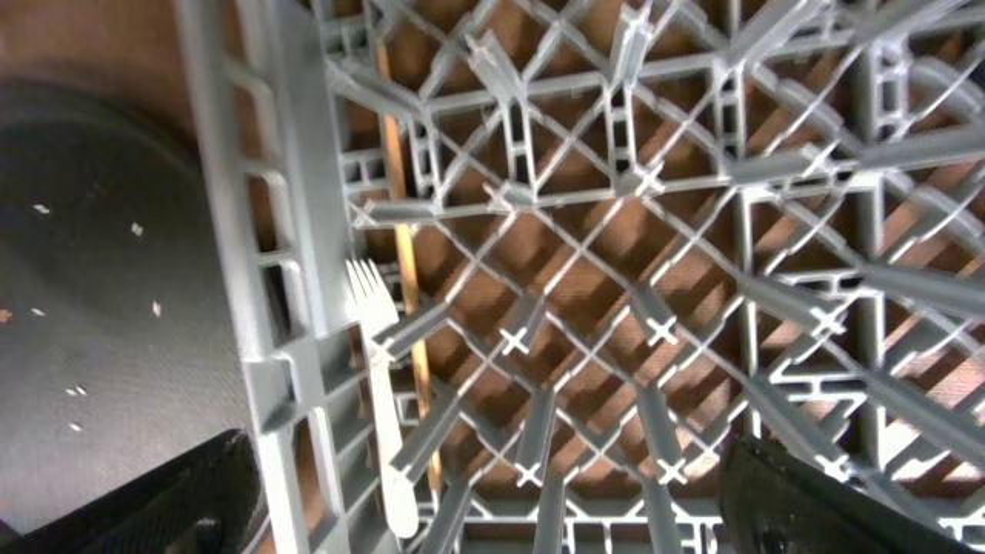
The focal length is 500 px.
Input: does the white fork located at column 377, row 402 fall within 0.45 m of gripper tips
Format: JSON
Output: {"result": true}
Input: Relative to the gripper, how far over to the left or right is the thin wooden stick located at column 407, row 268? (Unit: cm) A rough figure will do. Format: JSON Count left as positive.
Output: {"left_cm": 4}
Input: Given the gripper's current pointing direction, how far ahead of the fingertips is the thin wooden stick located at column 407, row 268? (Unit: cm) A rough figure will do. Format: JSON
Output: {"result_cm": 16}
